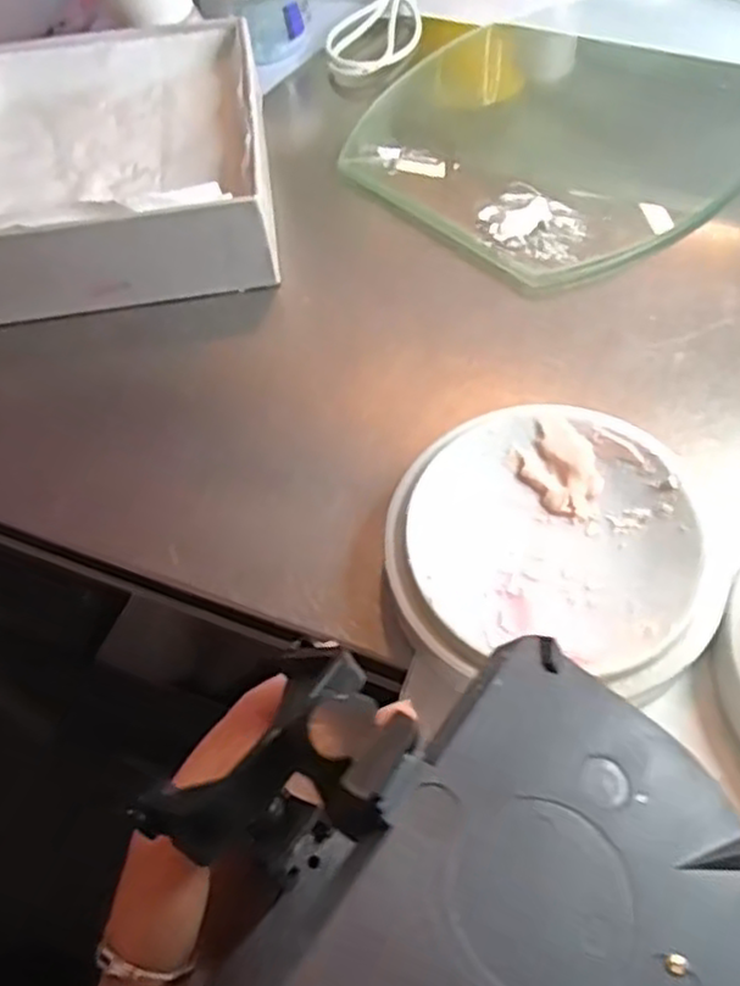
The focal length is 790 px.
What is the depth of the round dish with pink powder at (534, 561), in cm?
22.6
